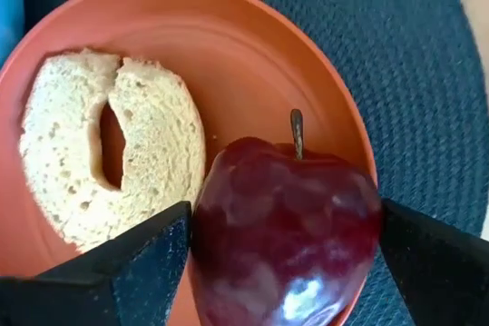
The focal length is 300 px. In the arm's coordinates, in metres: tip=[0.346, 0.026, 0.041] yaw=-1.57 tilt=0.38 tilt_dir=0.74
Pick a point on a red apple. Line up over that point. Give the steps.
Red apple: at (285, 218)
Where the gripper would land: (284, 211)
Gap right in the image ≈ 0.005 m
Gap up in the image ≈ 0.004 m
Image right, in the arm's axes = (cos(yaw), sin(yaw)) = (cos(-1.57), sin(-1.57)) = (0.001, -1.000)
Image up, in the arm's axes = (-sin(yaw), cos(yaw)) = (1.000, 0.001)
Move = gap right · image right + gap up · image up = 0.005 · (0.001, -1.000) + 0.004 · (1.000, 0.001) = (0.004, -0.005) m
New position = tip + move = (0.346, 0.026) + (0.004, -0.005) = (0.350, 0.021) m
Length of the move = √(0.004² + (-0.005)²) = 0.006 m
Lined up already (within 0.02 m)? 0.006 < 0.02, so yes
